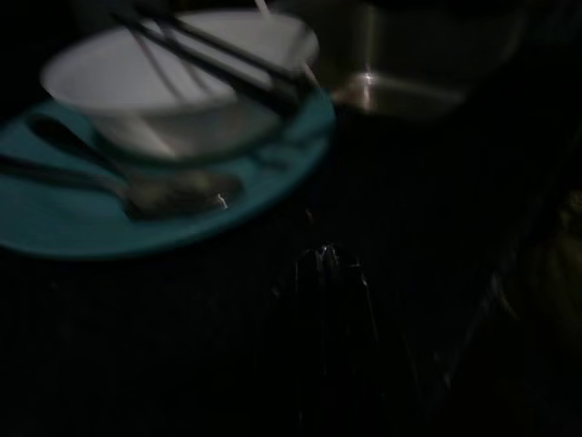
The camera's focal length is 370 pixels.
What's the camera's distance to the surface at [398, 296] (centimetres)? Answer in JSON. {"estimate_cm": 15.3}
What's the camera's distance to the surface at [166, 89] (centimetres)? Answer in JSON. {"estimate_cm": 26.2}
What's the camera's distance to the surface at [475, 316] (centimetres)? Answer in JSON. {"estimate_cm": 14.4}
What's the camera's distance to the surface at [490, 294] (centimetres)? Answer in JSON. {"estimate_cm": 15.0}
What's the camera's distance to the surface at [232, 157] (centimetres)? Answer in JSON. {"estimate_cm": 21.6}
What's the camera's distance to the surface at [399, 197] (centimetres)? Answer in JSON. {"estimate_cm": 19.9}
